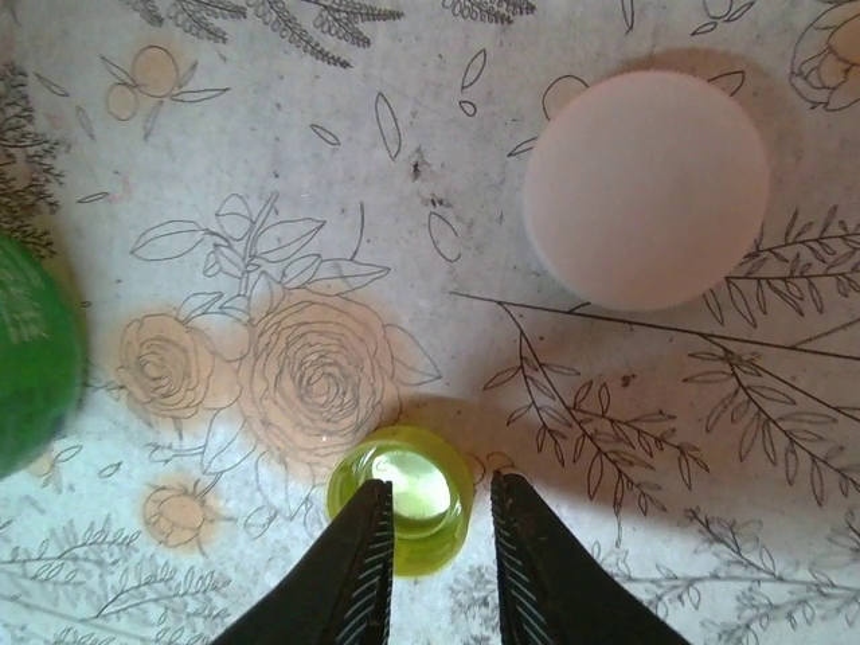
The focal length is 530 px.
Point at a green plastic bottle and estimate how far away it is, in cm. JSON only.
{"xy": [40, 328], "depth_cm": 11.7}
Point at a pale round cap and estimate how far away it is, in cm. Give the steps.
Location: (647, 187)
Endpoints: (594, 86), (698, 293)
Size in the image = sqrt((698 - 594)^2 + (293 - 86)^2) = 232 px
Actual size: about 3.8 cm
Distance from the camera = focal length * actual size / size in the image = 530 * 3.8 / 232 = 8.7 cm
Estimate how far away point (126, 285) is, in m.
0.125
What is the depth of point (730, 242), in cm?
8.4
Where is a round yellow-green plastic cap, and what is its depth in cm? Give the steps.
Location: (425, 469)
Endpoints: (354, 449), (461, 543)
Size in the image = sqrt((461 - 354)^2 + (543 - 449)^2) = 142 px
Actual size: about 2.9 cm
Distance from the camera = focal length * actual size / size in the image = 530 * 2.9 / 142 = 10.8 cm
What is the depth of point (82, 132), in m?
0.121
